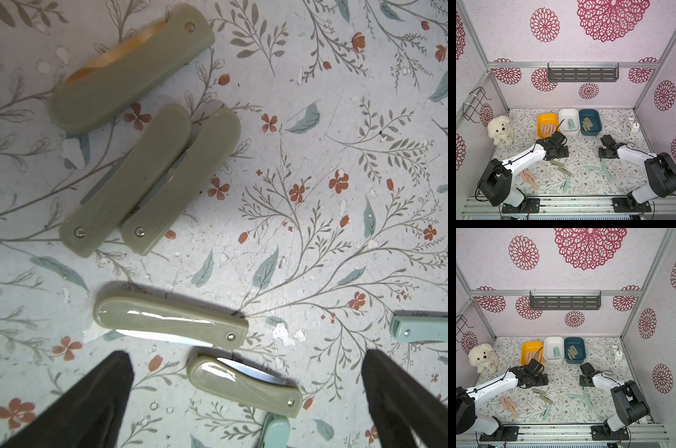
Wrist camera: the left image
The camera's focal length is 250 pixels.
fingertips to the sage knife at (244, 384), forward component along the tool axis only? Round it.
Close to 5 cm.
